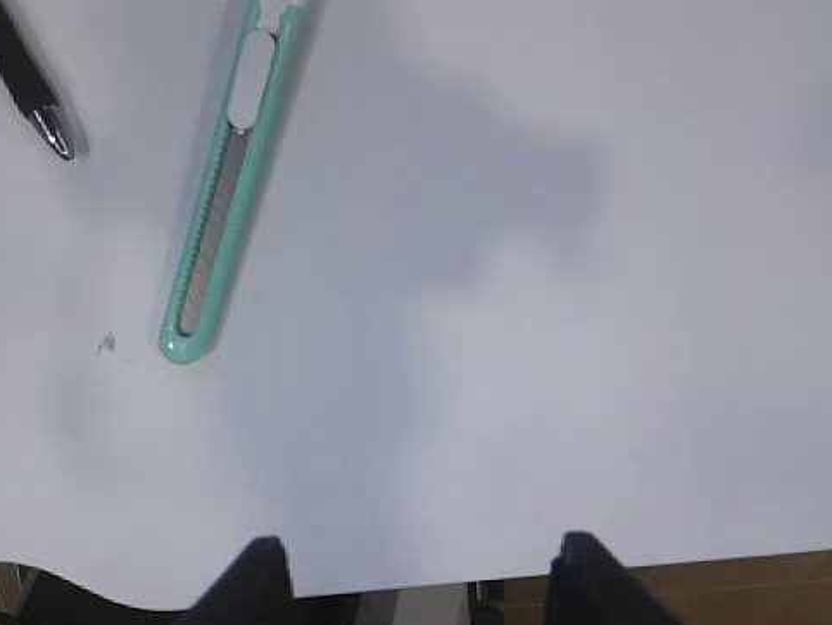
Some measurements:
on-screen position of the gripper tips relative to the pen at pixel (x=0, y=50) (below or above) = Below.
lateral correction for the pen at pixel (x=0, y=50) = Left.
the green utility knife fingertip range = 17.7 cm.
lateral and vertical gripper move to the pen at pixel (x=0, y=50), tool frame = 12.3 cm left, then 5.7 cm up.
